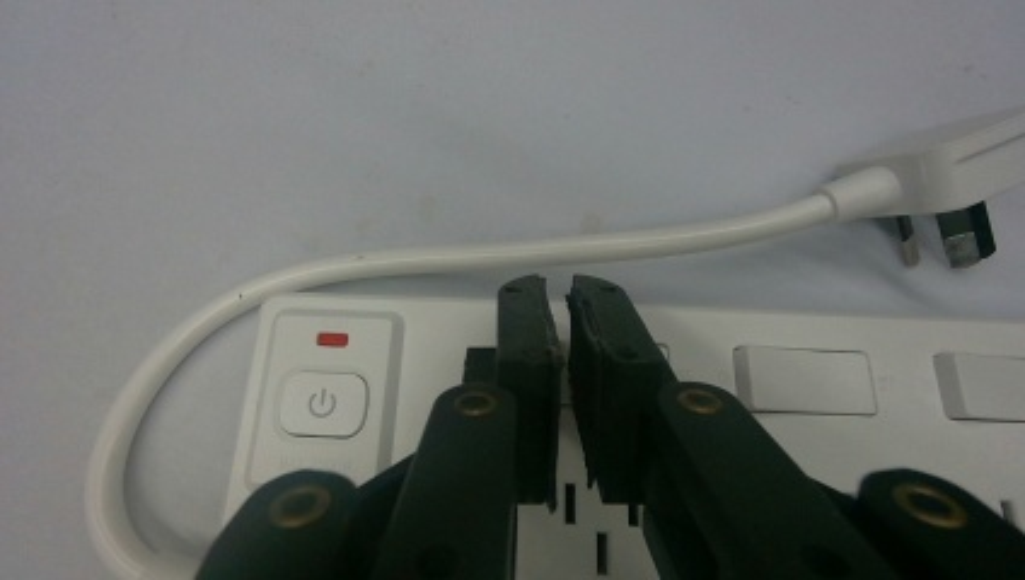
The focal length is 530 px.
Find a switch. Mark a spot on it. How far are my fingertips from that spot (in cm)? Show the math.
Where the fingertips would meet: pixel (553, 320), depth ≈ 11.2 cm
Switch: pixel (322, 402), depth ≈ 11.0 cm
Forward = object depth - fingertip depth = 11.0 - 11.2 = -0.2 cm
Right of the fingertips ≈ -4.8 cm
Down from the fingertips ≈ 1.7 cm
Total distance = √(forward² + right² + down²) = √((-0.2)² + (-4.8)² + 1.7²) = 5.1 cm
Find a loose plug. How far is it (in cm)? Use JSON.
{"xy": [934, 196], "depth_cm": 12.3}
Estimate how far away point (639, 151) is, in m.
0.160
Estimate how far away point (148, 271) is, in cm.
14.7
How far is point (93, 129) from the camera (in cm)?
16.1
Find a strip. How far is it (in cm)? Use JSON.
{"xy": [801, 373], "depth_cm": 11.3}
